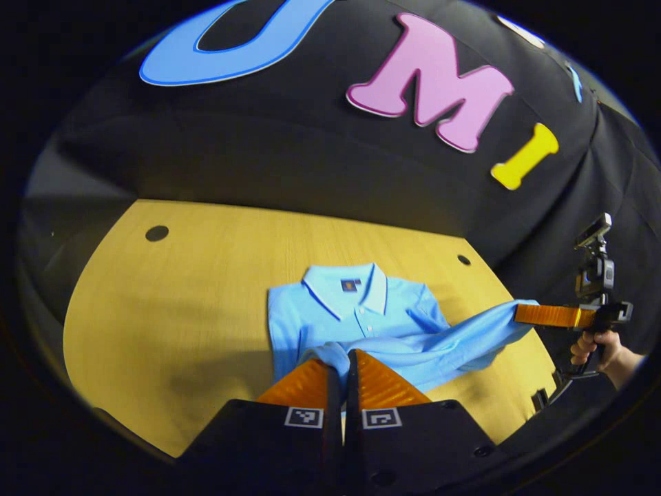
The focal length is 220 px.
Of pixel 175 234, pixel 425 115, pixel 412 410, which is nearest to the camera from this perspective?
pixel 412 410

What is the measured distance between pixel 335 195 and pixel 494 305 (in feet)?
1.818

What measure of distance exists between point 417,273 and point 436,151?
33.0 cm

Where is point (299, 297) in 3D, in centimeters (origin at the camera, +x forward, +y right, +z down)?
(35.5, -5.2, 9.4)

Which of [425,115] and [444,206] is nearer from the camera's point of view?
[425,115]

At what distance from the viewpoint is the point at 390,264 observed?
1.659 ft

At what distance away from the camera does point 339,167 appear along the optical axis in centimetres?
41.2

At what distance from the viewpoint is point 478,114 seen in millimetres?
307

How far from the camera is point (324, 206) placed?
0.516 m

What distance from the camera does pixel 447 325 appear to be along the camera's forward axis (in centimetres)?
35.0

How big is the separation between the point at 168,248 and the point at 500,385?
74.2 centimetres

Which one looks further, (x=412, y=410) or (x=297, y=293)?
(x=297, y=293)

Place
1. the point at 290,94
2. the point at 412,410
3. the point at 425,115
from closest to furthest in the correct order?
the point at 412,410 < the point at 290,94 < the point at 425,115

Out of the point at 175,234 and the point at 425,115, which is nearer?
the point at 425,115

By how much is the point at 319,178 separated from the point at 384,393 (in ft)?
1.409

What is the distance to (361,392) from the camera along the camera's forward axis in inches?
3.21

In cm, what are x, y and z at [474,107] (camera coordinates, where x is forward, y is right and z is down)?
(29.4, 29.0, -33.9)

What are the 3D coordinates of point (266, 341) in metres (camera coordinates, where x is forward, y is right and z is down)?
(0.279, -0.093, 0.150)

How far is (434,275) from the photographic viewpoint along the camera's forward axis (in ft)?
1.695

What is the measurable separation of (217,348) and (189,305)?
0.307 feet

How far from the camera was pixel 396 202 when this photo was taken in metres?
0.523

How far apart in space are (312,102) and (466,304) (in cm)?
58.7

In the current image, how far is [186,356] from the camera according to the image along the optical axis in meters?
0.216
